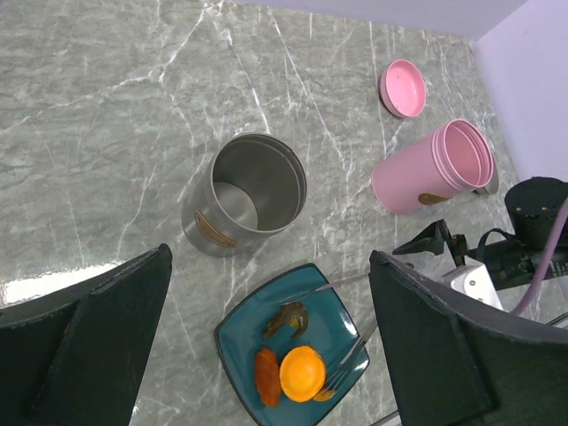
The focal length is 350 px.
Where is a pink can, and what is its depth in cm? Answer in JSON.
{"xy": [448, 163], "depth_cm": 47.8}
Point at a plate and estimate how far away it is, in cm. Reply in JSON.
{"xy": [332, 333], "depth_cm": 49.0}
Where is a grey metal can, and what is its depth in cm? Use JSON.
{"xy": [247, 197], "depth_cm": 49.3}
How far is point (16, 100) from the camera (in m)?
0.407
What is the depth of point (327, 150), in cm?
58.8
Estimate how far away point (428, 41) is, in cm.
80.3
